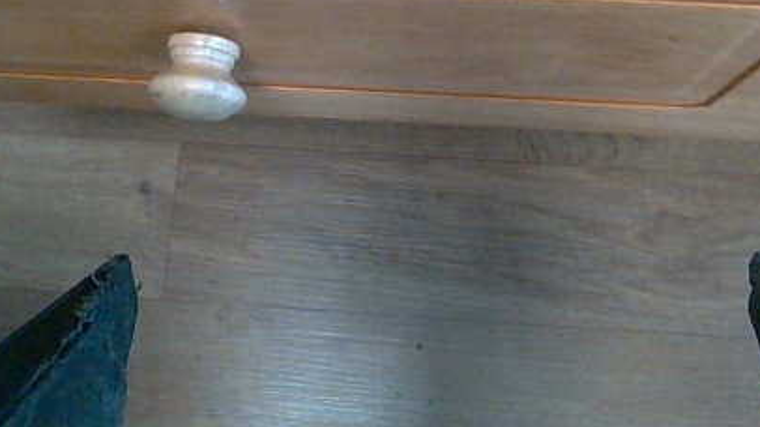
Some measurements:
Compared with the fingertips, the knob seen at (199, 73) sits off to the side by 5.1 cm to the left.
The knob seen at (199, 73) lies ahead of the gripper tips, along the gripper axis, by 9.1 cm.
